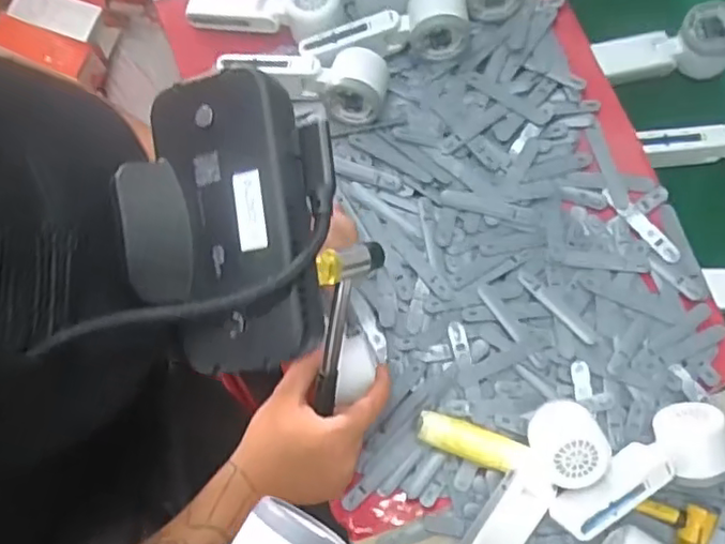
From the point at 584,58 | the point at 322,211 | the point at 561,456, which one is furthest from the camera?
the point at 584,58

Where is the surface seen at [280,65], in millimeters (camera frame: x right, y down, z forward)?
(-80, -200, 652)

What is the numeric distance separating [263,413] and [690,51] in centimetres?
55.6

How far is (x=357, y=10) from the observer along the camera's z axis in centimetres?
69.6

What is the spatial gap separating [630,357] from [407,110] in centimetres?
32.3

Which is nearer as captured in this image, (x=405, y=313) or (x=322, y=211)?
(x=322, y=211)

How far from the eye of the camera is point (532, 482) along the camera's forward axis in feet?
1.80

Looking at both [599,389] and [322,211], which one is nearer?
[322,211]

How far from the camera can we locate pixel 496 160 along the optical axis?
645 millimetres

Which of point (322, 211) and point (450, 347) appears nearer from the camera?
point (322, 211)

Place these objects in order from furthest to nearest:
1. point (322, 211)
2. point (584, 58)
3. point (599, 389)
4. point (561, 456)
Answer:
point (584, 58)
point (599, 389)
point (561, 456)
point (322, 211)

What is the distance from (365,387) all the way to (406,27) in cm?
35.3

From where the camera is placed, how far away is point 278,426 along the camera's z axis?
530 mm

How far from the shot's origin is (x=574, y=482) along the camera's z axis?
1.798 feet

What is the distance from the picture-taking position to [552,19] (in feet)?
2.23

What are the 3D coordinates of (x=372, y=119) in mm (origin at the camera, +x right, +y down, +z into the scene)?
(10, -151, 663)

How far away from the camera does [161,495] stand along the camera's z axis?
0.70 meters

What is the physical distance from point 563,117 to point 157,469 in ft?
1.82

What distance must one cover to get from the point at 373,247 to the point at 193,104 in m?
0.28

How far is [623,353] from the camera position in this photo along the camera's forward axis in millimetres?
606

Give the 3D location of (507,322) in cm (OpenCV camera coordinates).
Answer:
(13.5, 4.7, 61.3)

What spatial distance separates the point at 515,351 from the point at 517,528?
15.4 cm

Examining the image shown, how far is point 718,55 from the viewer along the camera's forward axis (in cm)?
67.3
